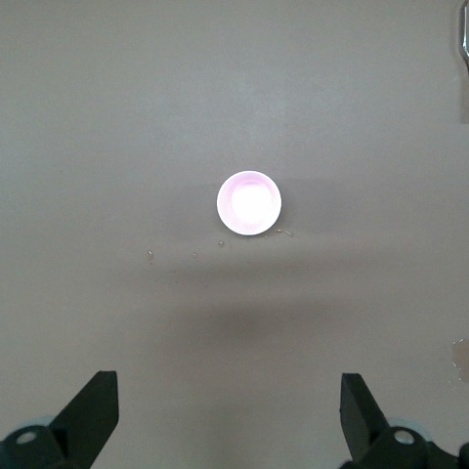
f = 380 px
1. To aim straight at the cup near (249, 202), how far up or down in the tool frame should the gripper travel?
8.0 centimetres up
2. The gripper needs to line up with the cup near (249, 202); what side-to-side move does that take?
0.2 centimetres to the right
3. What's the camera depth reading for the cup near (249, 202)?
Approximately 52.5 centimetres
